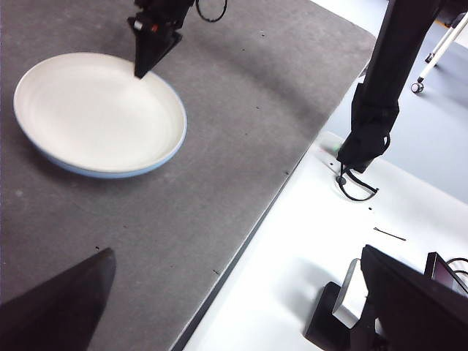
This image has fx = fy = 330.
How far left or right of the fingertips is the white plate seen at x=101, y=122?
Close to 20.7 centimeters left.

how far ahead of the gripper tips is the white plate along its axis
Close to 38.8 centimeters.

